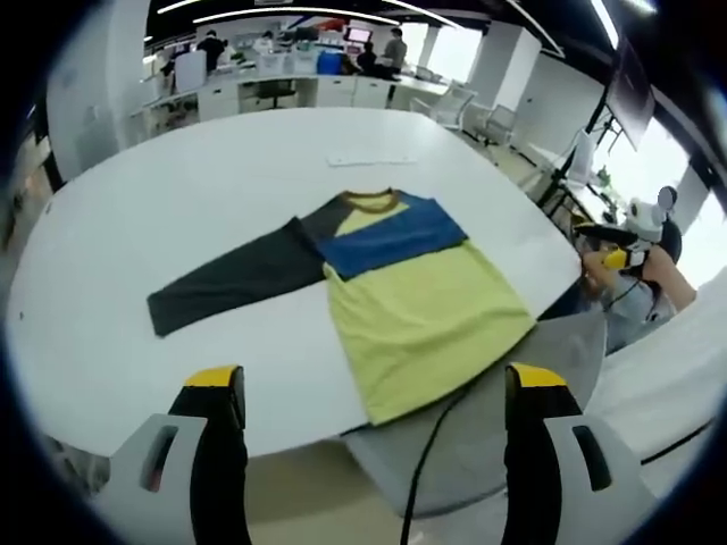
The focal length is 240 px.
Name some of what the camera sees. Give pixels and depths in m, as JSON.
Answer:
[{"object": "white worktop", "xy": [172, 227], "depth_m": 0.375}, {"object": "shirt", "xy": [399, 302], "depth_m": 0.381}]

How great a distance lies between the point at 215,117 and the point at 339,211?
7.229 ft

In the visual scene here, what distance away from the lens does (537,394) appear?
0.07 m

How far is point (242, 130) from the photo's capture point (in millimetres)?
696

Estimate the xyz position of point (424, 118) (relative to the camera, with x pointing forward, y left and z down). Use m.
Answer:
(1.152, -0.287, -0.836)

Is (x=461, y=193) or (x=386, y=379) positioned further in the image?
(x=461, y=193)

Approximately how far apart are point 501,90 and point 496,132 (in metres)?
1.07

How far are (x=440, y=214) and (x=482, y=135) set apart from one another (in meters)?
3.44

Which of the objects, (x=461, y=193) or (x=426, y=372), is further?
(x=461, y=193)

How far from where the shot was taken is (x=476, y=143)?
347.3 centimetres

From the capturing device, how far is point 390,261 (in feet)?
1.41

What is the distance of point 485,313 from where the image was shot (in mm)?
400

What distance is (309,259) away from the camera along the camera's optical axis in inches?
15.79

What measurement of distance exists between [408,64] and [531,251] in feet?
17.43

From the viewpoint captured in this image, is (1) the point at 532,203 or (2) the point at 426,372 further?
(1) the point at 532,203

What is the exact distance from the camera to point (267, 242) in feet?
1.33

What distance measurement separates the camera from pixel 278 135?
0.69 m

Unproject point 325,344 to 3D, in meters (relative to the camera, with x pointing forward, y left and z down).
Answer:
(0.318, 0.066, 0.108)
